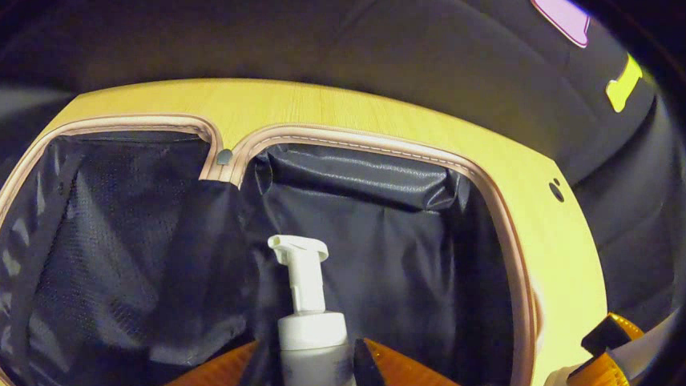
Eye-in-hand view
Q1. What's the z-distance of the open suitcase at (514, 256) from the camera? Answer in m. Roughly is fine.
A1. 0.17 m

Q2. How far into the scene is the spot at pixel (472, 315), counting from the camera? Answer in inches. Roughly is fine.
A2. 7 in

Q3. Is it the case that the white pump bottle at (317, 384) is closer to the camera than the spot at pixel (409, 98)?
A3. Yes

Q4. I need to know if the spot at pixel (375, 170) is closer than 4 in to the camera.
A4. No

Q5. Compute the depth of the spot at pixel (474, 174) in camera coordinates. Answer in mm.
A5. 230 mm

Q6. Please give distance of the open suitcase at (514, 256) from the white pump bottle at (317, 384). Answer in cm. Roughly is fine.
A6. 18 cm

